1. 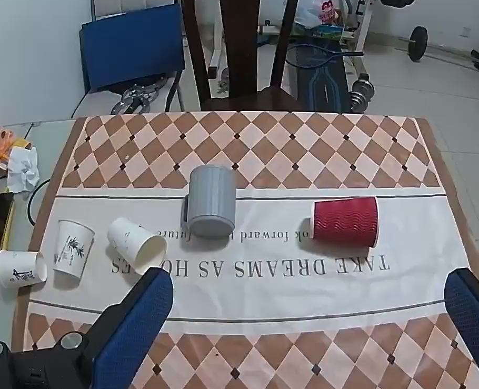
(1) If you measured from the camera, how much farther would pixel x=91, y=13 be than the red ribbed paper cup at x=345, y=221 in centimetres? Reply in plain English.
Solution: Pixel x=91, y=13 sits deeper in the scene than the red ribbed paper cup at x=345, y=221, by 69.8 cm.
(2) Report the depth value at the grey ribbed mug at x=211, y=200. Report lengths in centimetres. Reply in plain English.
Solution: From the viewpoint of this photo, the grey ribbed mug at x=211, y=200 is 50.6 cm away.
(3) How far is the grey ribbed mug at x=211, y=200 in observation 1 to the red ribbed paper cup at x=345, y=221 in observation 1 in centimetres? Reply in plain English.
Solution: The 3D distance between the grey ribbed mug at x=211, y=200 in observation 1 and the red ribbed paper cup at x=345, y=221 in observation 1 comes to 21.2 cm.
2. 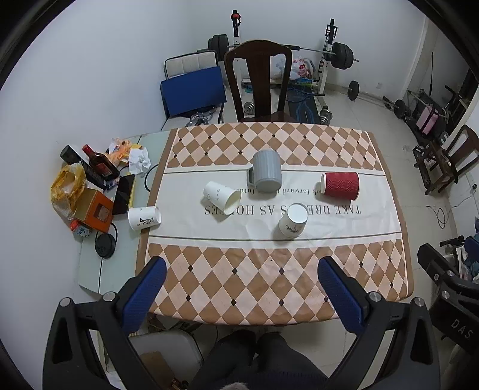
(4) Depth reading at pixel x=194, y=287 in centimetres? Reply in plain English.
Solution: Seen from the camera, pixel x=194, y=287 lies at a depth of 43.5 cm.
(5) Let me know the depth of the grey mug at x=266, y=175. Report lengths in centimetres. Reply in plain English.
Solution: Relative to the camera, the grey mug at x=266, y=175 sits at a depth of 47.4 cm.
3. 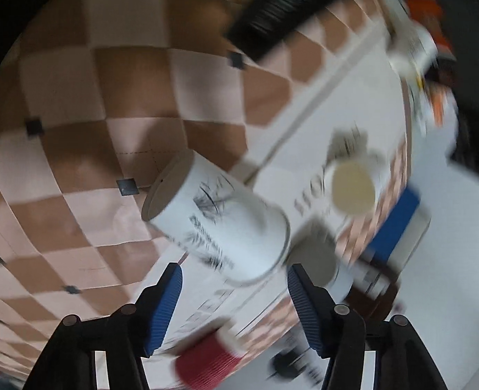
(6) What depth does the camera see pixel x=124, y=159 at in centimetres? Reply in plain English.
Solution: Pixel x=124, y=159 has a depth from the camera of 14.2 cm.
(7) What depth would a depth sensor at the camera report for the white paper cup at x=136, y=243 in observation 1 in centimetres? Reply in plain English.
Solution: The estimated depth of the white paper cup at x=136, y=243 in observation 1 from the camera is 48.0 cm.
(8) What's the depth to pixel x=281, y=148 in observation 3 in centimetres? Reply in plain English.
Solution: Along the camera's viewing axis, pixel x=281, y=148 in observation 3 is 21.1 cm out.
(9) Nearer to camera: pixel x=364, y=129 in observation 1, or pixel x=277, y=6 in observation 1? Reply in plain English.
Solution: For pixel x=364, y=129 in observation 1 versus pixel x=277, y=6 in observation 1, closer to the camera is pixel x=364, y=129 in observation 1.
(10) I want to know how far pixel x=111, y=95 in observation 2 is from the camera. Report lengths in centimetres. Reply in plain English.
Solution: Measured from the camera, pixel x=111, y=95 in observation 2 is 57.9 cm away.
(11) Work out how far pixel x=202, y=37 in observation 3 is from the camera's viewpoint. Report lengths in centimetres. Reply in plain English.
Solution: Measured from the camera, pixel x=202, y=37 in observation 3 is 12.4 cm away.
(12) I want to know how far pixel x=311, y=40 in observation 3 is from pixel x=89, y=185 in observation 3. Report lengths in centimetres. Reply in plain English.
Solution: The straight-line distance between pixel x=311, y=40 in observation 3 and pixel x=89, y=185 in observation 3 is 23.6 cm.
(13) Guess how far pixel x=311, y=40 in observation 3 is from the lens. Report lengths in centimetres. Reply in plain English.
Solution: Pixel x=311, y=40 in observation 3 sits 16.2 cm from the camera.
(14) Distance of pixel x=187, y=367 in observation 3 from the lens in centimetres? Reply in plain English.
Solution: The z-distance from the camera to pixel x=187, y=367 in observation 3 is 28.0 cm.
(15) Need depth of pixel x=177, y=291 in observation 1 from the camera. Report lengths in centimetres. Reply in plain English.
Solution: The camera depth at pixel x=177, y=291 in observation 1 is 50.4 cm.
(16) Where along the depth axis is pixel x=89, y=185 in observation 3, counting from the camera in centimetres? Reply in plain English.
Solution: Seen from the camera, pixel x=89, y=185 in observation 3 lies at a depth of 13.5 cm.
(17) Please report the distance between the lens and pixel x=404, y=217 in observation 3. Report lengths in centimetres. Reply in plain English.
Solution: Pixel x=404, y=217 in observation 3 is at a depth of 88.9 cm.
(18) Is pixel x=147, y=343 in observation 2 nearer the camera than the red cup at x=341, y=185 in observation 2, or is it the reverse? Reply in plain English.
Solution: Pixel x=147, y=343 in observation 2 and the red cup at x=341, y=185 in observation 2 differ in depth, and the closer of them is the red cup at x=341, y=185 in observation 2.
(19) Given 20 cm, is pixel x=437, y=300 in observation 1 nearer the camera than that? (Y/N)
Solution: N.
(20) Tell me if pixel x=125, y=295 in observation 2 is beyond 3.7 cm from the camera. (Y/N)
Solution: Y.
